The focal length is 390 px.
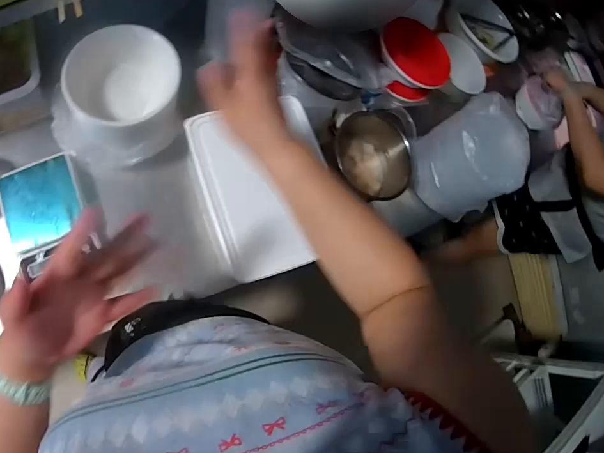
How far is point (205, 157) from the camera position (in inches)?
21.69

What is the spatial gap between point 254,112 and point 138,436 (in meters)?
0.33

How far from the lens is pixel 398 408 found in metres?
0.24

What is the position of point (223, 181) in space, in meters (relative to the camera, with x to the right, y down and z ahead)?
(-0.111, -0.065, 0.552)

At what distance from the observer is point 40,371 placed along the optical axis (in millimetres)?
273

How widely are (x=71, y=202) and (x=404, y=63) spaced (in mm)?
653

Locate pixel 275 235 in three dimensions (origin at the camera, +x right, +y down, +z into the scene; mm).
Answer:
(-38, 13, 557)

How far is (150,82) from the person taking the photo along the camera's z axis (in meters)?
0.51

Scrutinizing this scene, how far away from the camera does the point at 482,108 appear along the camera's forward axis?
2.079ft

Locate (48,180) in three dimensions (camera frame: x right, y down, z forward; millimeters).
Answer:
(-401, -75, 532)

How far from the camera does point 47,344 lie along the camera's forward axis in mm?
264

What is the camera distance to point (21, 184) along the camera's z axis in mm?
513

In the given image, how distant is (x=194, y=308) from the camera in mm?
626

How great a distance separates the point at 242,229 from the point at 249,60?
0.24 meters

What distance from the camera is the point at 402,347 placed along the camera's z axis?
31.9 centimetres
